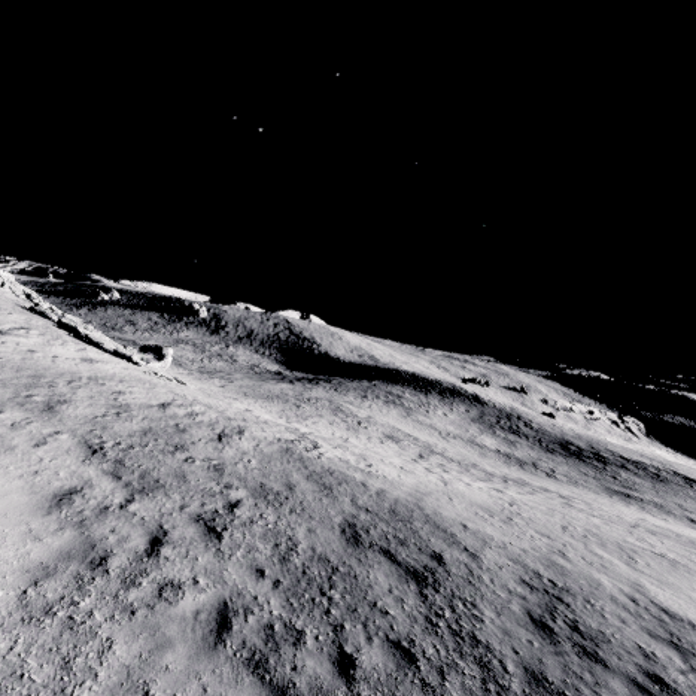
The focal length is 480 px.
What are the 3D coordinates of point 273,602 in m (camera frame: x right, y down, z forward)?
(-1.19, 4.15, 8.15)

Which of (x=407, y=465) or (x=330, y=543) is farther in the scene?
(x=407, y=465)

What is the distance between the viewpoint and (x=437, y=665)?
7.53 meters

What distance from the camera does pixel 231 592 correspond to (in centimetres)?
814

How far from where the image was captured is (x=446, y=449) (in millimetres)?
43504

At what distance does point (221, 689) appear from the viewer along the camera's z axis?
6.36m

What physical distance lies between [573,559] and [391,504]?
485 centimetres

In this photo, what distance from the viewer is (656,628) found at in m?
9.78

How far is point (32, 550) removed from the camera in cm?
788

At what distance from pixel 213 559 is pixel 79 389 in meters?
9.16

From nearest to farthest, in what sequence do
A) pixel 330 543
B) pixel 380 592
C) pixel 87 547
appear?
pixel 87 547, pixel 380 592, pixel 330 543

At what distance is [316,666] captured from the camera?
705cm

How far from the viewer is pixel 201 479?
11.8 meters

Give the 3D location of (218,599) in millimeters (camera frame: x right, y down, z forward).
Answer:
(-2012, 3956, 7893)

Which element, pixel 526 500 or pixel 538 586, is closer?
pixel 538 586

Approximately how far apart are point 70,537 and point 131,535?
3.10 feet

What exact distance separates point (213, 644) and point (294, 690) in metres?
1.29

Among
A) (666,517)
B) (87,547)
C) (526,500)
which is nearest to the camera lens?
(87,547)

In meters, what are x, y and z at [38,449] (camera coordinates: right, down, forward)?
(-6.69, 2.19, 10.84)

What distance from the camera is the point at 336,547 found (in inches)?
401

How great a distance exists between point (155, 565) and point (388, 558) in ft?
14.9

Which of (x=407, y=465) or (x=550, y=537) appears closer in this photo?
(x=550, y=537)

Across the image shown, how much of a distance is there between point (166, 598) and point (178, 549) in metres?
1.29
